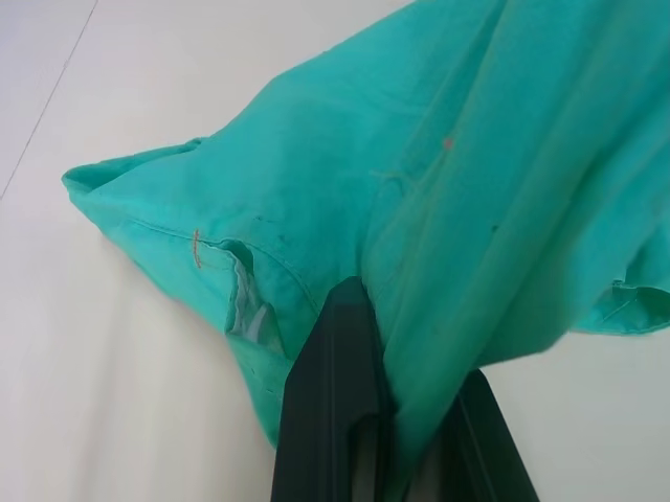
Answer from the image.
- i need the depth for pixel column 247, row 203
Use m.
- 0.112 metres
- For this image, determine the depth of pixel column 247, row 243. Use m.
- 0.105 metres
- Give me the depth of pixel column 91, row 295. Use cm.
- 17.3 centimetres
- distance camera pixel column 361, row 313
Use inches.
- 2.8 inches
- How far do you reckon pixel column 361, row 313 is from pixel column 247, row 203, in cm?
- 5.6 centimetres
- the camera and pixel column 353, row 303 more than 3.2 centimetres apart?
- Yes
